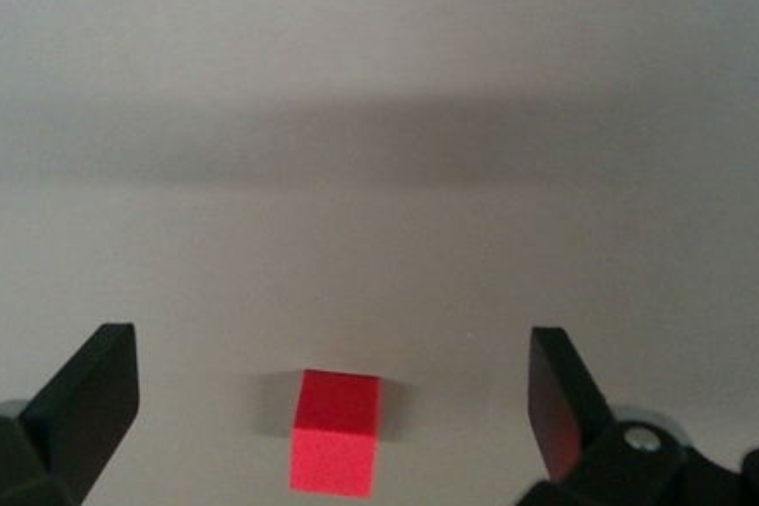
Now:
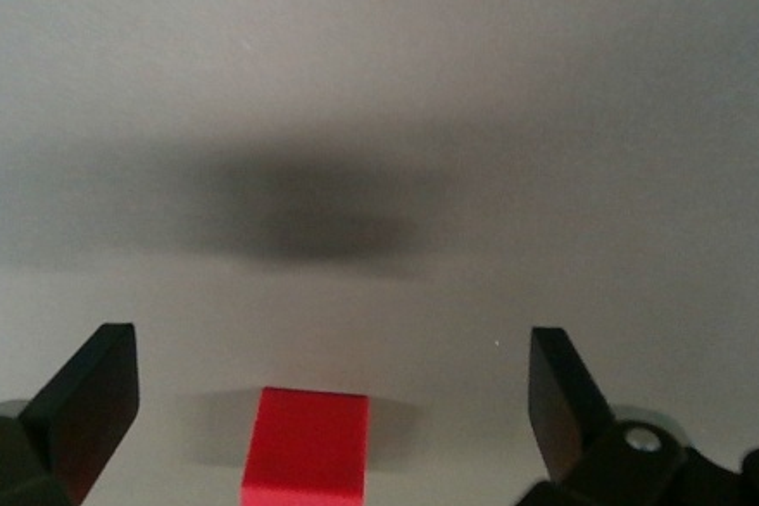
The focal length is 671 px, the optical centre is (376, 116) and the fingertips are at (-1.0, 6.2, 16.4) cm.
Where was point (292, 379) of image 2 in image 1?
[327, 362]
